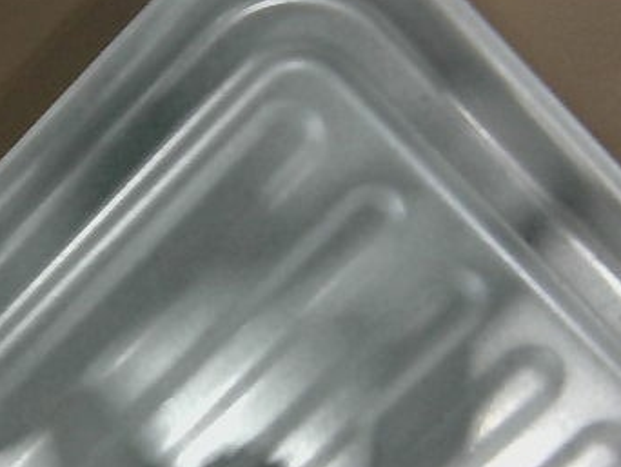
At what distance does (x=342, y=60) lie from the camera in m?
0.140

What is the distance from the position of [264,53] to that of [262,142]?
1.4 cm

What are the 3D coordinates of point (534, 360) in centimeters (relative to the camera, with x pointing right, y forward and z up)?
(3.9, 15.3, -2.2)

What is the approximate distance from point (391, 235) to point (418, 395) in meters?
0.029

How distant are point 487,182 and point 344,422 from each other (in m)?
0.048

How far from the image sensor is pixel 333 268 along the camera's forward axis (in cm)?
14.6

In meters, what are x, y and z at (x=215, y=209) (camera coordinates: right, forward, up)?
(-0.016, 0.141, 0.004)

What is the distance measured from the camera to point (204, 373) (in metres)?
0.145

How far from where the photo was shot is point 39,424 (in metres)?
0.142

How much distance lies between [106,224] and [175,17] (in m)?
0.036

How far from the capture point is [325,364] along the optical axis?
14.8cm

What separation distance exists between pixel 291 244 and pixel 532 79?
4.6cm

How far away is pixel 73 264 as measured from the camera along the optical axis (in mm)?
139

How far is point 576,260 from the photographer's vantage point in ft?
0.495

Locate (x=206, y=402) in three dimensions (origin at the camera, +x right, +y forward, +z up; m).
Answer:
(-0.018, 0.146, -0.030)

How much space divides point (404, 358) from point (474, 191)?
0.031m

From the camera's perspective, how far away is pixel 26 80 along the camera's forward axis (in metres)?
0.135

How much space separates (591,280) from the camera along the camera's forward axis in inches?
5.99
